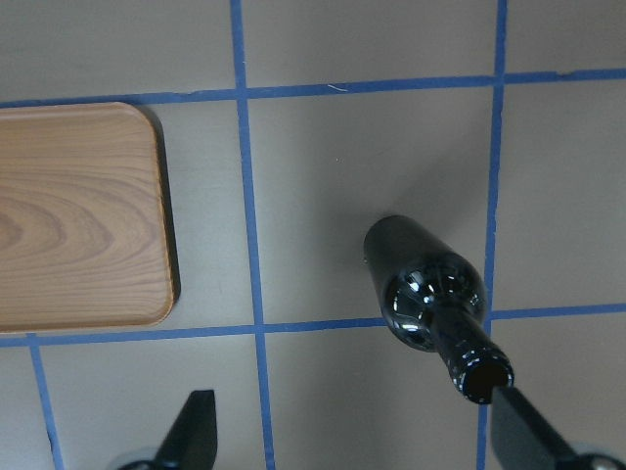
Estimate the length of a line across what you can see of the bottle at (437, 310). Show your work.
Actual size ~ 6.8 cm
Edge pixels: (407, 345), (474, 269)
Size in pixels = sqrt((474 - 407)**2 + (345 - 269)**2) = 101 px
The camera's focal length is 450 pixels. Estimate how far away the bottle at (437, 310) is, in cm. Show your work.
Depth = focal length * actual size / size in pixels = 450 * 6.8 / 101 = 30.3 cm
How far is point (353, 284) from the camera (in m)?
0.47
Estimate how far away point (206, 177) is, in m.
0.45
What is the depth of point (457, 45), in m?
0.42
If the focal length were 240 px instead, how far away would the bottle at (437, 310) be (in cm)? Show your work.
Depth = focal length * actual size / size in pixels = 240 * 6.8 / 101 = 16.2 cm
